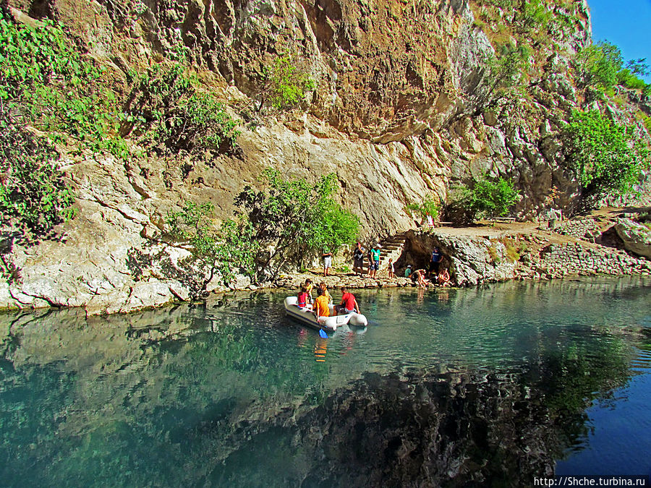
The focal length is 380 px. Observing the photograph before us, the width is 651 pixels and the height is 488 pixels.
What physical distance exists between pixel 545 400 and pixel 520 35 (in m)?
34.9

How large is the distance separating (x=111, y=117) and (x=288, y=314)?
10.7 m

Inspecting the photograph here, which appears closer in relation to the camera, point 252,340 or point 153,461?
point 153,461

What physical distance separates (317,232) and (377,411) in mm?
11619

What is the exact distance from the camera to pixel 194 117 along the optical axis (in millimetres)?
16562

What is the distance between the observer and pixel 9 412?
6.37m

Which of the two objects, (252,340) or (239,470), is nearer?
(239,470)

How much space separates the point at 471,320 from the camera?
1223 cm

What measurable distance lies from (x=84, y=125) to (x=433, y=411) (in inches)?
578

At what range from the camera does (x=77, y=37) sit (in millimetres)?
14742

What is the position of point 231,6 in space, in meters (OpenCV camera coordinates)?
(-4.37, -10.99, 17.44)

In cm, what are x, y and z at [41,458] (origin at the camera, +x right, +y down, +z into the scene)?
(-393, 298, 521)

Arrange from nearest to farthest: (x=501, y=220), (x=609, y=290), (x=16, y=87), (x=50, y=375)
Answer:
(x=50, y=375) < (x=16, y=87) < (x=609, y=290) < (x=501, y=220)

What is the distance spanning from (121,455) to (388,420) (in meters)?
4.02

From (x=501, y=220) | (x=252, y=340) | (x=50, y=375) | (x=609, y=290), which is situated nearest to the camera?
(x=50, y=375)

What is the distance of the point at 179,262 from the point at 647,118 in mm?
51526

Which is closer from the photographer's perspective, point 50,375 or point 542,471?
point 542,471

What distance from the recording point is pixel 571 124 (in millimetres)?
29141

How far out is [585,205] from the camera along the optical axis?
31797mm

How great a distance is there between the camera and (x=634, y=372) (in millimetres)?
8352

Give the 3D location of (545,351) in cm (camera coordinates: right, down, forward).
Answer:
(553, 271, 948)

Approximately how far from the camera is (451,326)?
37.9 ft

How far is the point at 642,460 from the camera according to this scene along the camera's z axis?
525cm
